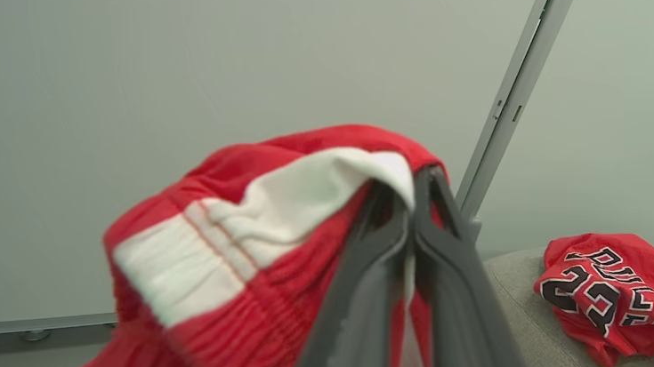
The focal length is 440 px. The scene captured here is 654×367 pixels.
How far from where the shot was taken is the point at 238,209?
0.081 metres

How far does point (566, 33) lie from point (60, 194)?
0.818 metres

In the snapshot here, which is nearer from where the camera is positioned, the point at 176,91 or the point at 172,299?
the point at 172,299

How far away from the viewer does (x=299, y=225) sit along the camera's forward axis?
0.259 feet

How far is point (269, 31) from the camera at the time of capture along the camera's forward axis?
1.791 ft

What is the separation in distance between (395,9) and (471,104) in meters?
0.237

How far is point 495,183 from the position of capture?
85.6 centimetres

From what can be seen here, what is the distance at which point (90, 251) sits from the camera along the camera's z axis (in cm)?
62.0

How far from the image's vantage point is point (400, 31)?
60.9 cm

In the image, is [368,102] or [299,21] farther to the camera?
[368,102]

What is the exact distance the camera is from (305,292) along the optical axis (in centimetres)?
7.9

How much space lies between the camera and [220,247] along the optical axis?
0.078 m

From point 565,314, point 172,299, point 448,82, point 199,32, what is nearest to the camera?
point 172,299

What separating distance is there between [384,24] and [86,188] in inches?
17.18

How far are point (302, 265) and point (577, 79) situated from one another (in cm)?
89.8

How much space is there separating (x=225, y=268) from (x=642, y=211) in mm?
1442

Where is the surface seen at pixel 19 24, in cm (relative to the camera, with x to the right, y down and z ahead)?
(-30.5, -15.9, 46.1)

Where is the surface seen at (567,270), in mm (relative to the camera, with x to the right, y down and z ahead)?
(270, 100, 462)

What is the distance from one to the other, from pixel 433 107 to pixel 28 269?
60.4 cm

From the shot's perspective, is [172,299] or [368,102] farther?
[368,102]

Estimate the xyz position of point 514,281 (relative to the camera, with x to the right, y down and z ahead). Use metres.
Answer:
(0.241, 0.127, 0.538)

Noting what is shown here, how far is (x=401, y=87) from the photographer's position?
2.163ft

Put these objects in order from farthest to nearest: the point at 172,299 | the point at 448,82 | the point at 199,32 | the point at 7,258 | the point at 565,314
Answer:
the point at 448,82
the point at 7,258
the point at 199,32
the point at 565,314
the point at 172,299
